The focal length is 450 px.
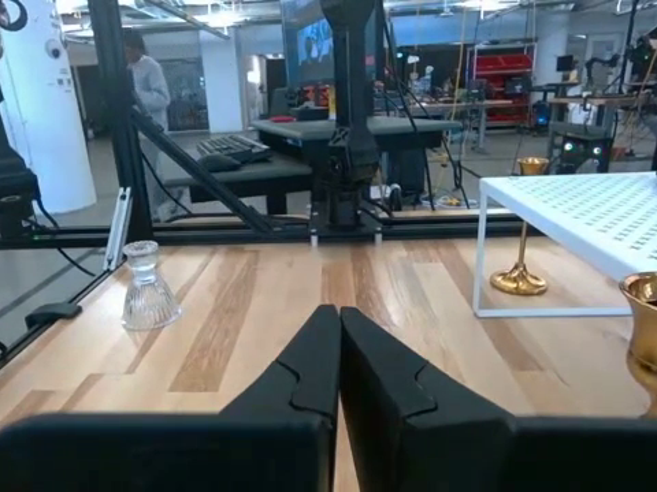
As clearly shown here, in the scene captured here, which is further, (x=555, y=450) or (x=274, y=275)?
(x=274, y=275)

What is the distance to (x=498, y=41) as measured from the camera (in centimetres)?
417.8

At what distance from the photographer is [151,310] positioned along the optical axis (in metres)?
0.501

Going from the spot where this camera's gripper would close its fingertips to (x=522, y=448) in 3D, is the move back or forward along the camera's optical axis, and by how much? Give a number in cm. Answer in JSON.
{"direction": "back", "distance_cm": 7.3}

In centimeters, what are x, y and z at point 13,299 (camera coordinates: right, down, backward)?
(-159.4, 27.3, -213.7)

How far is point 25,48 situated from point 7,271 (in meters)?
1.710

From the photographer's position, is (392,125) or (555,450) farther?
(392,125)

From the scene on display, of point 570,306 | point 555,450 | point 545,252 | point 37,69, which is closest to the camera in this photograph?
point 555,450

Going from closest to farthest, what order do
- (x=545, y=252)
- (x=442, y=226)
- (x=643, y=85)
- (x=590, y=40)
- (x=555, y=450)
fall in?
(x=555, y=450)
(x=545, y=252)
(x=442, y=226)
(x=643, y=85)
(x=590, y=40)

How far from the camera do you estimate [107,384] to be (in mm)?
398

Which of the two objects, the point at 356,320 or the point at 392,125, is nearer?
the point at 356,320

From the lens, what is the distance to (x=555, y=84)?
423.3 centimetres

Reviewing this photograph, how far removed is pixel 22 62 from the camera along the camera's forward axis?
3078 mm

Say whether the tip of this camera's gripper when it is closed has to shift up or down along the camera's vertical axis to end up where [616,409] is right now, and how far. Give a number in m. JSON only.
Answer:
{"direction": "down", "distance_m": 0.110}

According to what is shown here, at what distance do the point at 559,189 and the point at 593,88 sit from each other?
15.011 feet

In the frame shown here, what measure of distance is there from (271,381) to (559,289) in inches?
22.96

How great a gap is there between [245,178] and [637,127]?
13.661 ft

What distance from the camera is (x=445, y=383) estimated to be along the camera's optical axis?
6.8 centimetres

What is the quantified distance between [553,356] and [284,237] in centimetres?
45.6

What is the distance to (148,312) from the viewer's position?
500mm

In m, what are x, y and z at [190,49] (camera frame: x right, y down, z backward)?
(-1.167, -1.663, -3.715)

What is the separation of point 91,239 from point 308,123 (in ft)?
2.321

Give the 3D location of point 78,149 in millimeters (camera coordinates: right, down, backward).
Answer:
(-1939, -749, -3334)

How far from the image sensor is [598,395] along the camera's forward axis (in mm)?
383

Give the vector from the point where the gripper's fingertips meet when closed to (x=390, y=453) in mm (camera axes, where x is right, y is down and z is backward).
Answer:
(6, 10, 46)

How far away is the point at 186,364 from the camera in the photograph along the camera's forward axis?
429 mm

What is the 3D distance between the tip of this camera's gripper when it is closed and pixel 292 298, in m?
0.461
